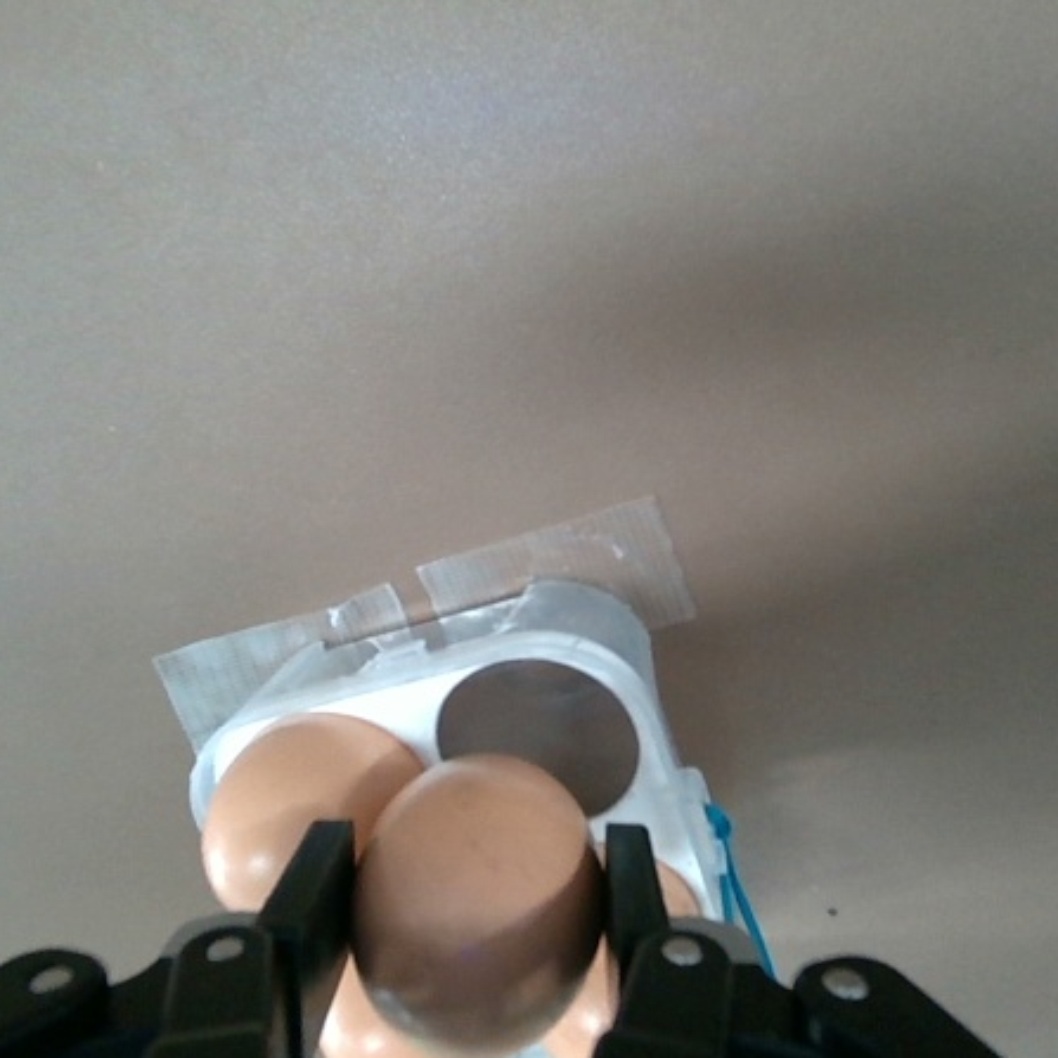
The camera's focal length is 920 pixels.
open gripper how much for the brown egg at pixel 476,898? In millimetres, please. 40
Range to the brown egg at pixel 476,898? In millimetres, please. 140
